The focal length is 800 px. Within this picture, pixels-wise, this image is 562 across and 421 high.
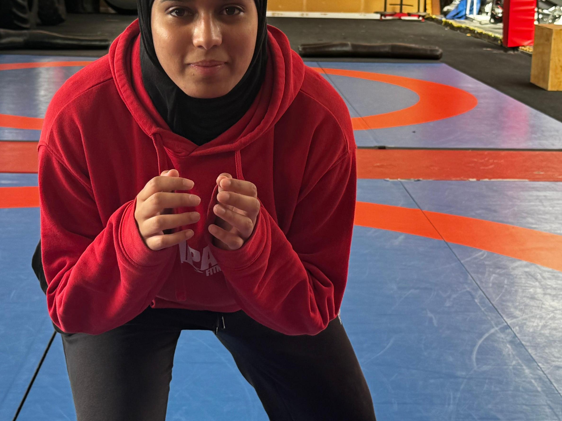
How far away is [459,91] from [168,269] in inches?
282

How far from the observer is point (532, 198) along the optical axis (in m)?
4.59

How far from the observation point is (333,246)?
1.70m

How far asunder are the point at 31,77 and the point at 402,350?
260 inches

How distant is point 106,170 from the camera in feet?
5.26

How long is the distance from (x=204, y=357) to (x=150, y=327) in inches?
39.7

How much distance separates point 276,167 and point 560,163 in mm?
4212

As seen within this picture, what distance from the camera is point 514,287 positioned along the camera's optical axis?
3.34 metres

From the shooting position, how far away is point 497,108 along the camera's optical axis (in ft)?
24.1

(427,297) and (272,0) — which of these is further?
(272,0)

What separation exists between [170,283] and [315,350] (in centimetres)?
34

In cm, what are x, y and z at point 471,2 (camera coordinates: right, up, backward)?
(426, 468, -1801)

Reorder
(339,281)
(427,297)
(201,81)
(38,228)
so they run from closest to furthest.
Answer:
(201,81) → (339,281) → (427,297) → (38,228)

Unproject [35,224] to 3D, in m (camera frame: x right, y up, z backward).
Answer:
(-1.19, -0.07, -3.87)

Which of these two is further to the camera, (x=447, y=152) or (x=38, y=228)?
(x=447, y=152)

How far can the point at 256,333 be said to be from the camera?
173 centimetres

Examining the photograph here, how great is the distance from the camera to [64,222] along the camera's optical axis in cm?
163

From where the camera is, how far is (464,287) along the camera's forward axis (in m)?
3.31

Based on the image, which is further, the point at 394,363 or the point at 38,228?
the point at 38,228

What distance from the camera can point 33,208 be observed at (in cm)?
414

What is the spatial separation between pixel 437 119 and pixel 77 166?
5.45 meters

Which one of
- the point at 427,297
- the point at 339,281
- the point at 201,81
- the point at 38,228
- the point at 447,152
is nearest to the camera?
the point at 201,81

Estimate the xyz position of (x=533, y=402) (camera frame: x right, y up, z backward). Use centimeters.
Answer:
(76, -58, -246)
